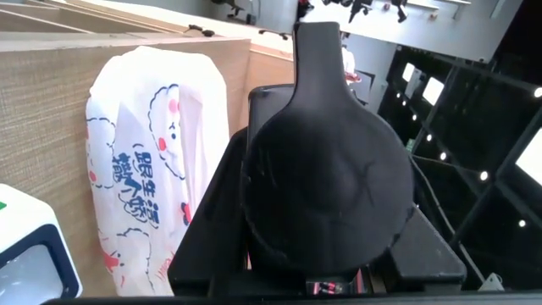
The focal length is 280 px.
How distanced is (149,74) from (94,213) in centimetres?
18.9

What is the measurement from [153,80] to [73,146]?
0.104 m

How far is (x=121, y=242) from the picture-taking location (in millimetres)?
365

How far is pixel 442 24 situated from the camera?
3.822 metres

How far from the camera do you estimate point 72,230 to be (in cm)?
31.0

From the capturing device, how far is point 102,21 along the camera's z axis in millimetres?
794

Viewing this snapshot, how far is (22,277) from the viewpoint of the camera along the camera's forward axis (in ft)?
0.648

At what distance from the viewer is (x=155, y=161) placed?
1.005 feet

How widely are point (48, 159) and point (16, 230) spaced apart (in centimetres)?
8.4

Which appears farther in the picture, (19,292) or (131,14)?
(131,14)

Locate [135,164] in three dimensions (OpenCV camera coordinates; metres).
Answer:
(-0.150, 0.015, 0.313)

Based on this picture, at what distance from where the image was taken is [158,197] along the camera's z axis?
319 mm

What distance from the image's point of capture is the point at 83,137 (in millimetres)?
286

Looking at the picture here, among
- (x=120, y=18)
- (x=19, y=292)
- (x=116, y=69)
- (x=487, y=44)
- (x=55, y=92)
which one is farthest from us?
(x=487, y=44)

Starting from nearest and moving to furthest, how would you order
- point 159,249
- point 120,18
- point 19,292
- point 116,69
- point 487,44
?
1. point 19,292
2. point 116,69
3. point 159,249
4. point 120,18
5. point 487,44

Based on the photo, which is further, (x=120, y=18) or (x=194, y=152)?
(x=120, y=18)

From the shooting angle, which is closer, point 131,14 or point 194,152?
point 194,152

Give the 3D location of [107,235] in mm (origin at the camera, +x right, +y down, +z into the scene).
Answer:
(-210, 110, 360)

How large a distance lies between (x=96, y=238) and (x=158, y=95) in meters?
0.220

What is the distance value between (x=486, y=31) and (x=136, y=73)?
16.044 ft

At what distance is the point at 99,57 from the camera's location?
0.276 m

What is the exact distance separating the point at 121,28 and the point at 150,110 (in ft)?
2.160

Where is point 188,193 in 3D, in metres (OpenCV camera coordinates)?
(-0.090, 0.047, 0.310)
